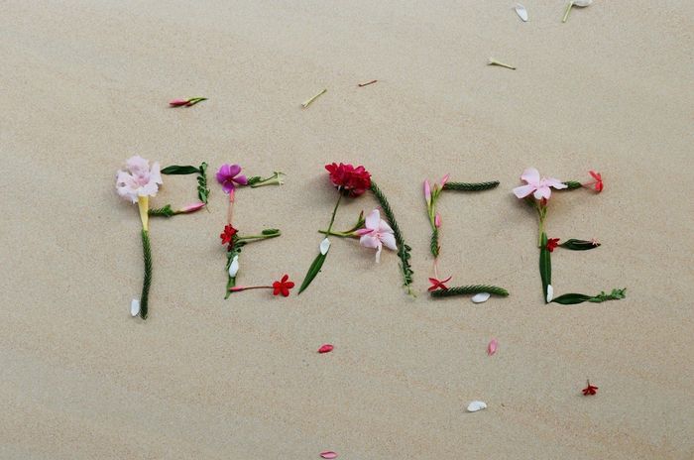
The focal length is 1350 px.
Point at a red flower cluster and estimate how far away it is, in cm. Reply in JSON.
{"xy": [349, 178], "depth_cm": 181.5}
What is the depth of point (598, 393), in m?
1.72
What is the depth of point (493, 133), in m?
1.89
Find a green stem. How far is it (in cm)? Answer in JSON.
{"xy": [147, 273], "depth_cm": 178.2}
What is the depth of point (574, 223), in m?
1.82
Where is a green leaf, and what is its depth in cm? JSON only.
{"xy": [470, 290], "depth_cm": 177.1}
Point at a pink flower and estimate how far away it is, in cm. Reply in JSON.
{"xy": [536, 184], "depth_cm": 182.6}
